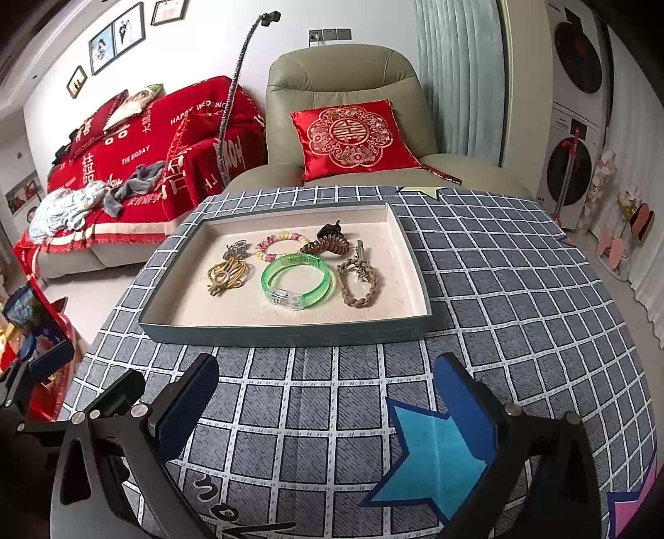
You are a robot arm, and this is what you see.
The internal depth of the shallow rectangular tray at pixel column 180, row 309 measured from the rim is 1.2 inches.
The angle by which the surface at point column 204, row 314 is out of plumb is 89 deg.
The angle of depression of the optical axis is 40 deg.
